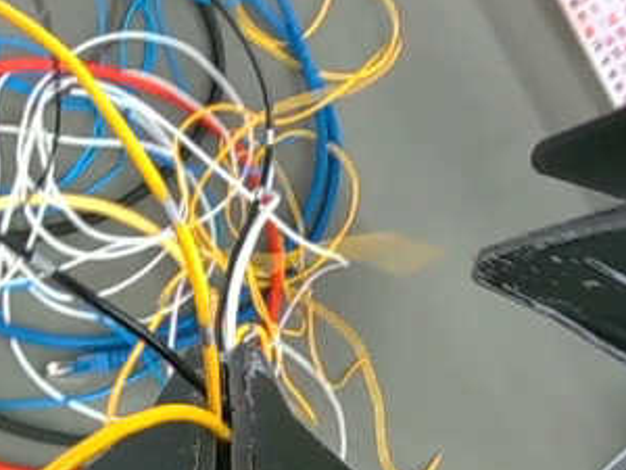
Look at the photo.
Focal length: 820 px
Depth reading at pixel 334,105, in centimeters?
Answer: 48.2
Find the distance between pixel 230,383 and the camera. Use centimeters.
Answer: 12.2
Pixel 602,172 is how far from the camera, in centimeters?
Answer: 33.9
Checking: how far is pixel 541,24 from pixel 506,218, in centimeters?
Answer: 14.6
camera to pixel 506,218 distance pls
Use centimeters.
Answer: 52.5
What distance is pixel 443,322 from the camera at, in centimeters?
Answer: 48.6
